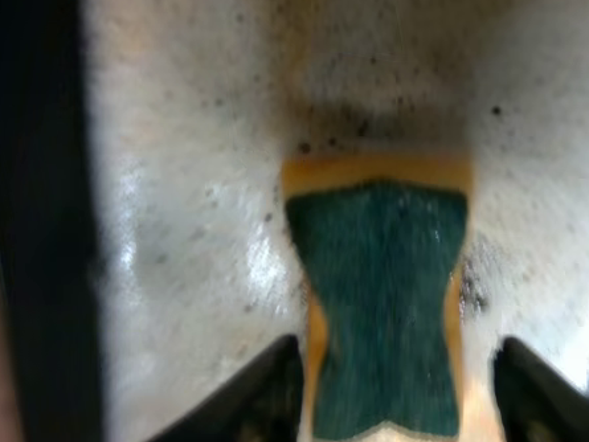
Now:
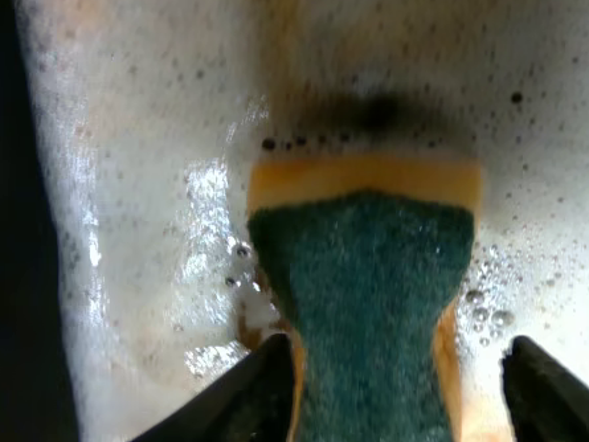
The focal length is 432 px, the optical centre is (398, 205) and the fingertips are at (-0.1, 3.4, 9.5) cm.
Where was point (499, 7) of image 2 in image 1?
[473, 39]
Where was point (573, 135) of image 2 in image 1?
[543, 146]
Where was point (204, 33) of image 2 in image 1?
[225, 67]
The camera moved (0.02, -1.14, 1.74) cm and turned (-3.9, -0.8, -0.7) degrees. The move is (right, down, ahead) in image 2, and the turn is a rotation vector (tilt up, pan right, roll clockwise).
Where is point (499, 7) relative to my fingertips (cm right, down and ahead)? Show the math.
In image 1: (473, 39)
Lens distortion: small
With the camera's turn undone = (473, 39) rotated by (3.9, 0.8, 0.7) degrees = (484, 5)
Disparity in x = 484 - 499 = -15 px
Pixels from centre = 484 - 398 = 86 px
Depth = (focal length * move right - pixels from centre * move ahead) / disparity = (432 * 0.02 - 86 * 1.74) / (-15) = (8.64 - 149.64) / (-15) = -141 / (-15) = 9.4 cm
Right of the camera = (x - centre x) * depth / focal length = (499 - 398) * 9.4 / 432 = 2.2 cm
Down from the camera = (y - centre y) * depth / focal length = (7 - 205) * 9.4 / 432 = -4.3 cm
Offset = (right, down, depth) - fingertips = (2.2, -4.3, 9.4) - (-0.1, 3.4, 9.5) = (2.3, -7.7, -0.1) cm
Is that point where the fingertips would close? no
